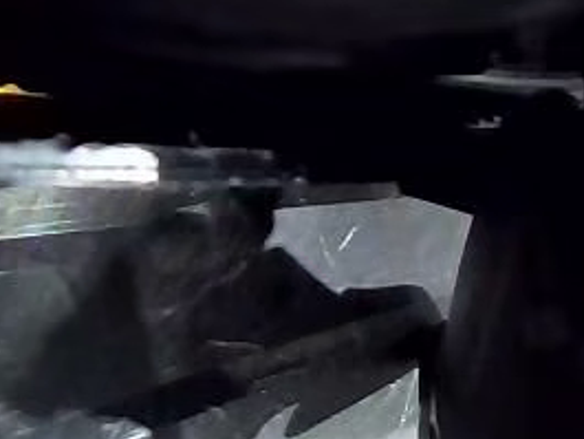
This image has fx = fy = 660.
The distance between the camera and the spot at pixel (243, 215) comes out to 9.1 centimeters.
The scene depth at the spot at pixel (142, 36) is 5.9 centimeters.
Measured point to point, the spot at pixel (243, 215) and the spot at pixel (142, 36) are 3.5 centimeters apart.
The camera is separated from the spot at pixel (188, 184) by 8.4 centimeters.
